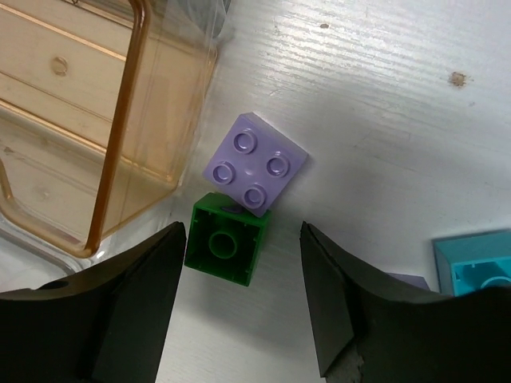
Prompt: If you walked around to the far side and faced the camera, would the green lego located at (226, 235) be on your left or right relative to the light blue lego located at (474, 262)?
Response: right

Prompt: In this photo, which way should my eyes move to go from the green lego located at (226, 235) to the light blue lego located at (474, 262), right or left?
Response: right

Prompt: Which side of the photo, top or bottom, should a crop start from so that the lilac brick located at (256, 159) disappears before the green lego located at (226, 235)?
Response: top

